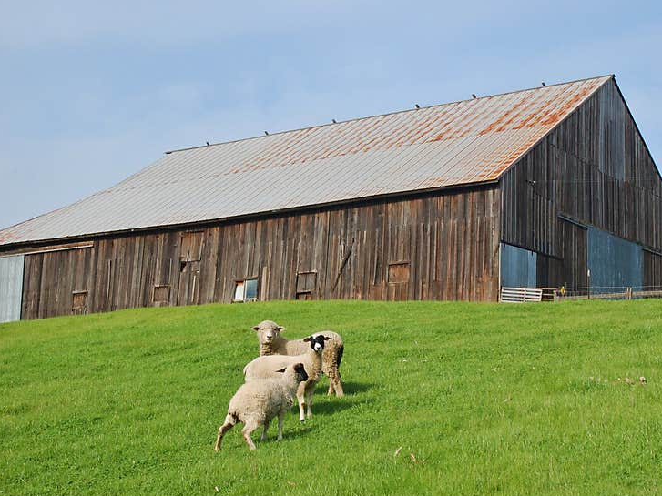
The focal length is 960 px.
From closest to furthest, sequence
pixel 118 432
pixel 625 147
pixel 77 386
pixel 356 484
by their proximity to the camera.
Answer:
pixel 356 484 → pixel 118 432 → pixel 77 386 → pixel 625 147

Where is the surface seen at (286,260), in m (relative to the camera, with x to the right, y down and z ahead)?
(-1.89, 0.54, 40.96)

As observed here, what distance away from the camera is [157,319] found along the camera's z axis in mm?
35918

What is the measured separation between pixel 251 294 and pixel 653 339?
2206 cm

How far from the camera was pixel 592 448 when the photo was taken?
43.5ft

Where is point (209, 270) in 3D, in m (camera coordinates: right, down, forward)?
(-5.40, 1.02, 43.12)

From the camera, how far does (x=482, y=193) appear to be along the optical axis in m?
36.2

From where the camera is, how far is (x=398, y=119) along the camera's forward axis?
1973 inches

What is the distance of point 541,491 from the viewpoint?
1172 centimetres

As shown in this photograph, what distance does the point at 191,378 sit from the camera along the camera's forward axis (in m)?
21.9

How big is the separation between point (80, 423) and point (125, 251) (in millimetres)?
28062

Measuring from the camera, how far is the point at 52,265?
4794 centimetres

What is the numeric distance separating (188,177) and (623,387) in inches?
1516

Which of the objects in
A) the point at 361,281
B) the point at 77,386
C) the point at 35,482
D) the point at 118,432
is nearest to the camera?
the point at 35,482

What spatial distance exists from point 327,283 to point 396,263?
3.40 meters

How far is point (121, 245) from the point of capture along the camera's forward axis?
46.0 metres

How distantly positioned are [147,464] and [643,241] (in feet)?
125

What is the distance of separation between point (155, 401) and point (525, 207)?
2184 cm

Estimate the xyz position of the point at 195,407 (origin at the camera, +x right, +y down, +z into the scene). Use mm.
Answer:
(-2636, 3097, 18724)

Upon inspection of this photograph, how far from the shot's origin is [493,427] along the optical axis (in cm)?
1503

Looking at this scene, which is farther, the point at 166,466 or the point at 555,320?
the point at 555,320

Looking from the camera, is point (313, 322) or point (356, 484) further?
point (313, 322)

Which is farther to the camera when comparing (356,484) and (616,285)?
(616,285)
